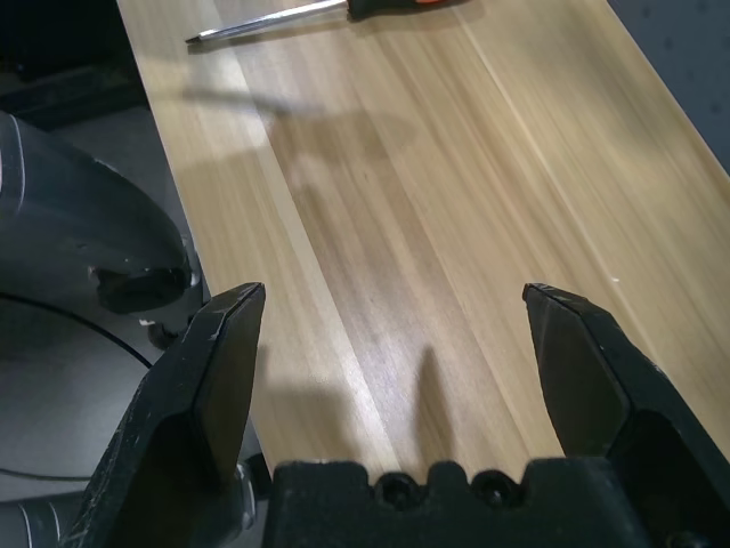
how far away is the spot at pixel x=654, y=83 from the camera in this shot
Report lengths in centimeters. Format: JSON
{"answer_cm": 26.8}
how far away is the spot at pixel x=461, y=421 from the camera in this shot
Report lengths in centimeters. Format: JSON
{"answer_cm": 20.2}
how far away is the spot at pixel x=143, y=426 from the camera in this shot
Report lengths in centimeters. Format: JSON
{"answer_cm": 7.1}
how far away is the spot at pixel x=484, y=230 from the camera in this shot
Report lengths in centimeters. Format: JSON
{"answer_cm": 23.2}
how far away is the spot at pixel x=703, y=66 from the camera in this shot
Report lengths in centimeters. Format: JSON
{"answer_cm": 24.6}
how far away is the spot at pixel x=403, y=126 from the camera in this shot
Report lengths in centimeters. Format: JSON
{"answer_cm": 25.0}
